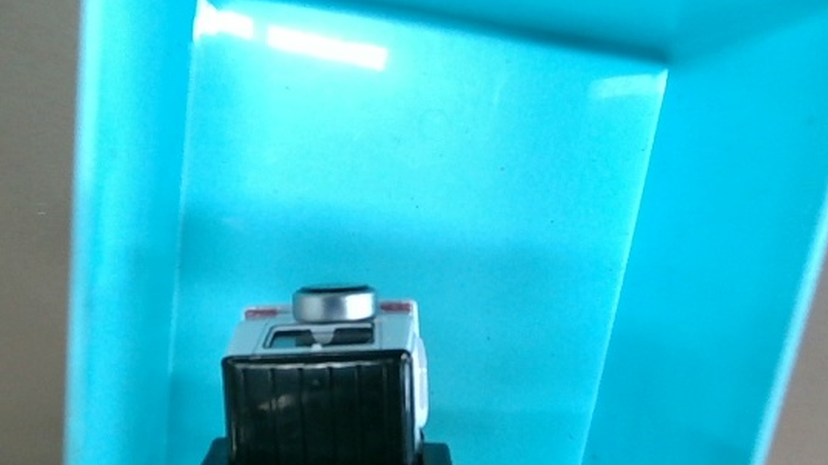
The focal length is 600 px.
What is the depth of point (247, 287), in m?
0.278
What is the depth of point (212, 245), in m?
0.272
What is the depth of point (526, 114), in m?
0.280
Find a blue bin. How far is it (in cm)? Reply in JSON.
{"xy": [566, 130], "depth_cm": 28.4}
